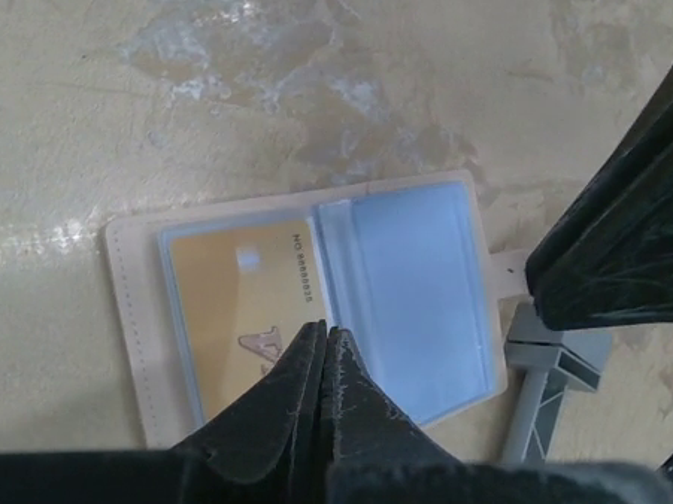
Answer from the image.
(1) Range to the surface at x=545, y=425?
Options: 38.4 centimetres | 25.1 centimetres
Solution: 25.1 centimetres
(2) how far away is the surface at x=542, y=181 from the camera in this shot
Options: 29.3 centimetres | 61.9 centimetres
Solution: 29.3 centimetres
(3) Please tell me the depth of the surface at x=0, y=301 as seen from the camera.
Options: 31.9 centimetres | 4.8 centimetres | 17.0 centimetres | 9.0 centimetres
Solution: 17.0 centimetres
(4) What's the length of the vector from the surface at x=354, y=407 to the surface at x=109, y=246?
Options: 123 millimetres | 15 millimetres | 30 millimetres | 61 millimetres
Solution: 123 millimetres
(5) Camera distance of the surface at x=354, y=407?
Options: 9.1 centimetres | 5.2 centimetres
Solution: 9.1 centimetres
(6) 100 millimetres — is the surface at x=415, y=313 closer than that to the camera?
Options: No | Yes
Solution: No
